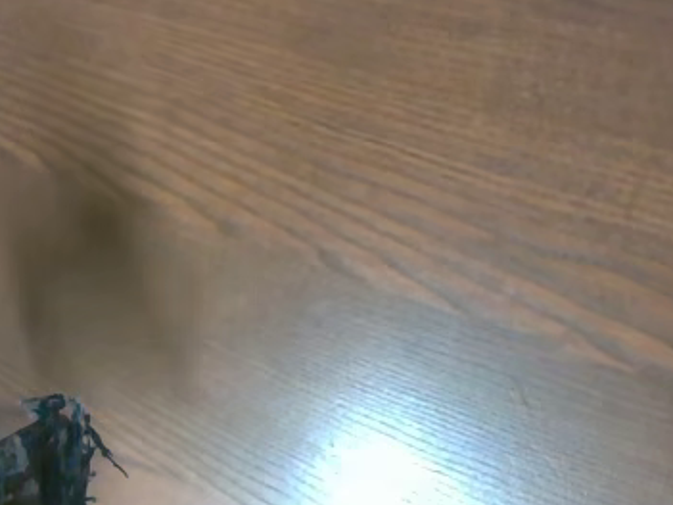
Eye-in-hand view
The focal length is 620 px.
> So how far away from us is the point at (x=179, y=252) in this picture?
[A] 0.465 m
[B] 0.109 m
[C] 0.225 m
[A]
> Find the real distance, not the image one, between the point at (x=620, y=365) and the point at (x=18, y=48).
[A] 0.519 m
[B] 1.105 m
[A]
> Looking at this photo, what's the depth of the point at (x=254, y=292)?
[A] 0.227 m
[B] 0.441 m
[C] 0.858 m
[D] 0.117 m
[B]
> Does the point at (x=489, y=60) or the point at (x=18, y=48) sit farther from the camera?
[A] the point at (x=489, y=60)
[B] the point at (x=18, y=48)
[B]
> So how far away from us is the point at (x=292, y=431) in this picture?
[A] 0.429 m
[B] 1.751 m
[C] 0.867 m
[A]
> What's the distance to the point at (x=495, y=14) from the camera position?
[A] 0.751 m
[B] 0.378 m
[B]
